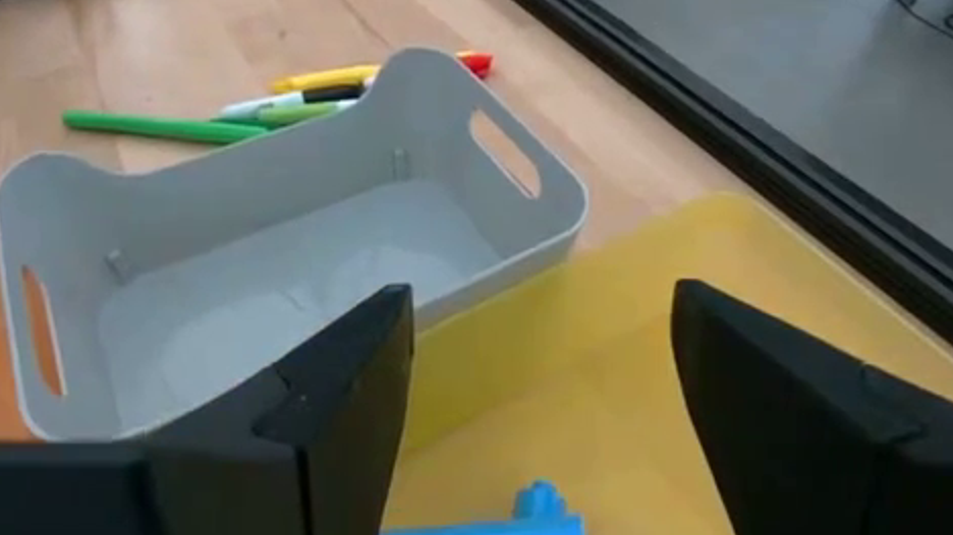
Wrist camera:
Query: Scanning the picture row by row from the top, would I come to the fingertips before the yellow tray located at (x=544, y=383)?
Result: Yes.
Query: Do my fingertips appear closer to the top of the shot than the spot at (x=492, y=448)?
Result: Yes.
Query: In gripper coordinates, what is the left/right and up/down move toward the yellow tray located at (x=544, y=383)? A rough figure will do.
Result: 2cm right, 12cm down.
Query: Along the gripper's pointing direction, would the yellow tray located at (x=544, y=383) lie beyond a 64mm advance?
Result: Yes.
